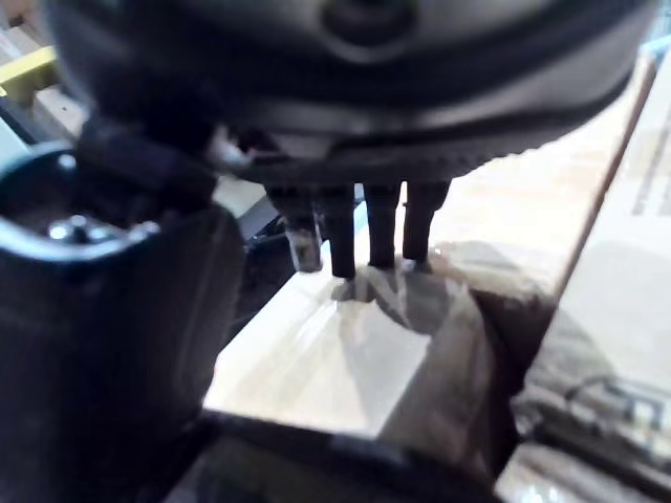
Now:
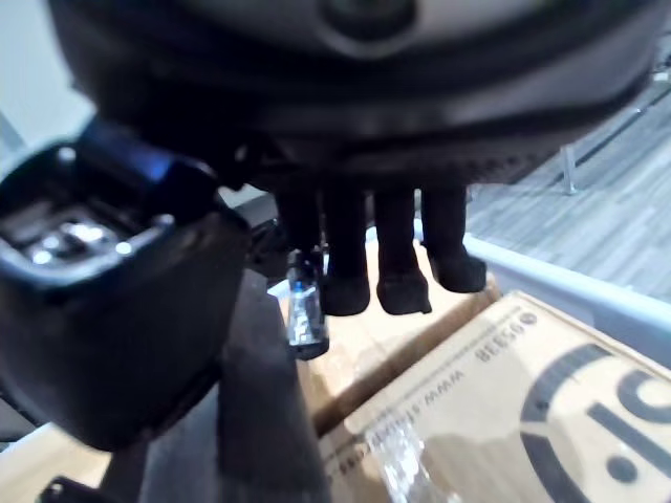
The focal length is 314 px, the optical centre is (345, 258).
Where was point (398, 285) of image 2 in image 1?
moved
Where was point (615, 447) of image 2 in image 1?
out of view
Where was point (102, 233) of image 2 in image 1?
moved
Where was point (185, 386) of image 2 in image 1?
on the gripper
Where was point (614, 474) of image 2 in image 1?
out of view
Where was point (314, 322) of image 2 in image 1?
moved
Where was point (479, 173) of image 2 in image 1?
on the gripper
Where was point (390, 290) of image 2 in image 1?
moved
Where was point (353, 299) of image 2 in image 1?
moved
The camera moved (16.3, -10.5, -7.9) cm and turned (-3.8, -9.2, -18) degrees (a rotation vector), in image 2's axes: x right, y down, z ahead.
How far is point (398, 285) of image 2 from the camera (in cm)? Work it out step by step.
Match in image 1: it moved, so can't triangulate
Depth ≈ 9.2 cm
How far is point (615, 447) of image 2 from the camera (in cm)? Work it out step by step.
Match in image 1: out of view, so can't triangulate
Depth ≈ 11.5 cm
